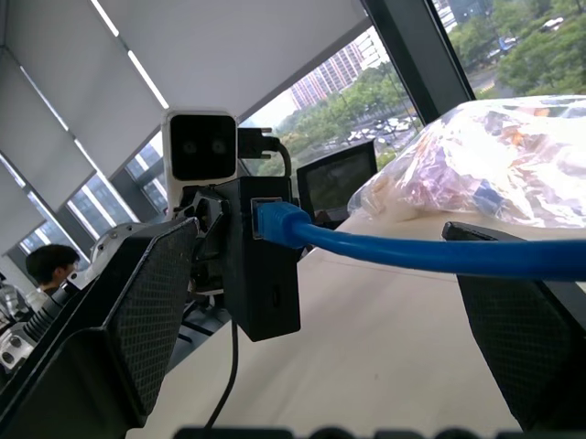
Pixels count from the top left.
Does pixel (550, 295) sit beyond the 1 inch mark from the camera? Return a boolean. True
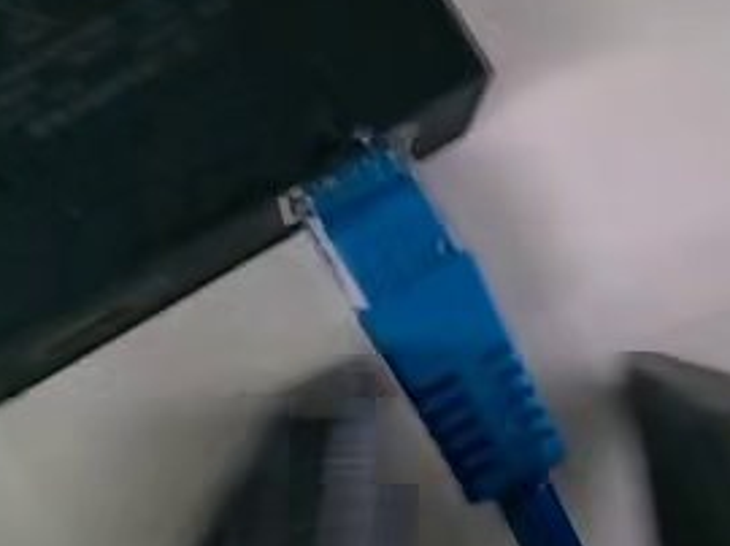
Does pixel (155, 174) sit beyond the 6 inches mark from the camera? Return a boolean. False
